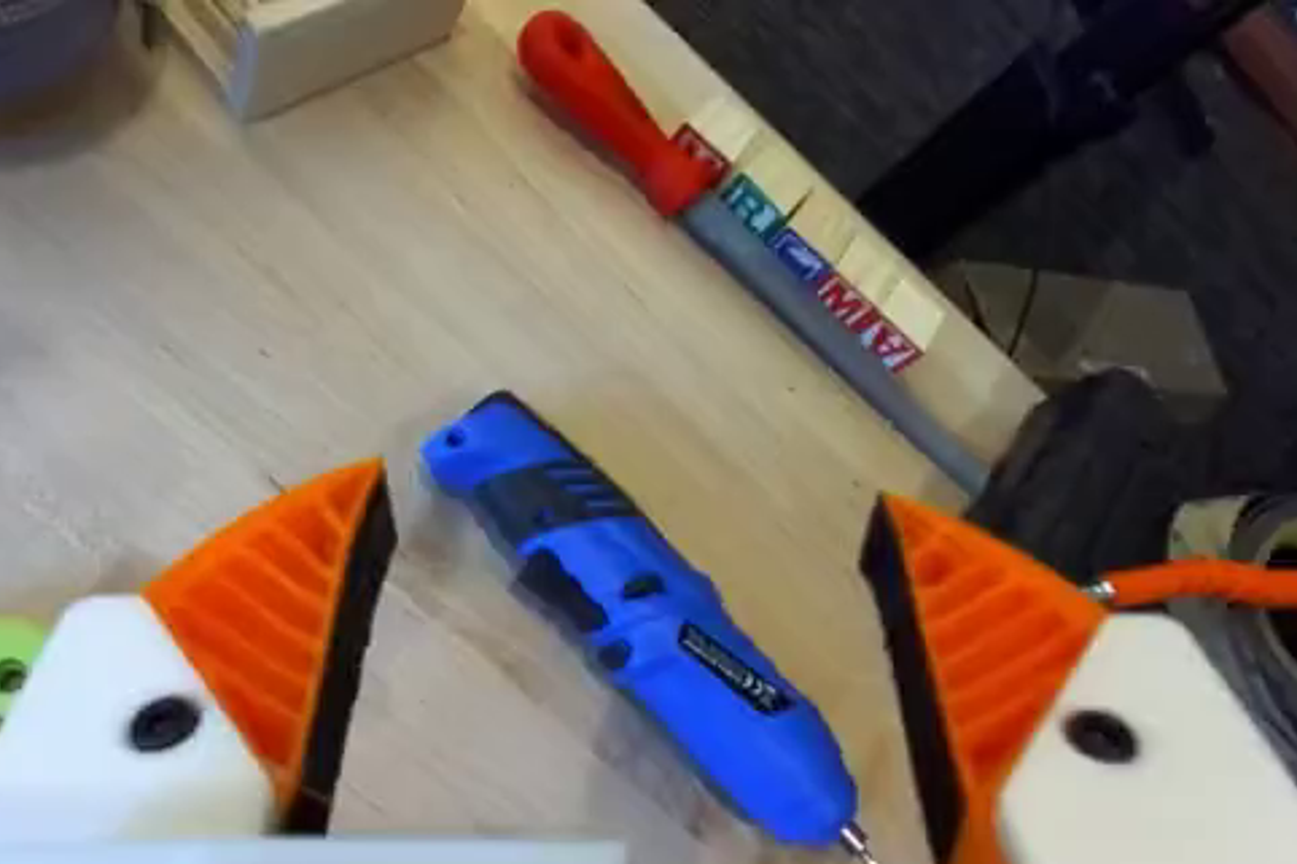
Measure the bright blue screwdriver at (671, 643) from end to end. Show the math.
Real size ≈ 22.9 cm
Opposite edges: (460, 415), (862, 850)
Size in the image = √((862 - 460)² + (850 - 415)²) = 592 px
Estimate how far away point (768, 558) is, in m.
0.423
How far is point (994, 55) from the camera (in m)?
2.346
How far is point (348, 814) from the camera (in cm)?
31.8
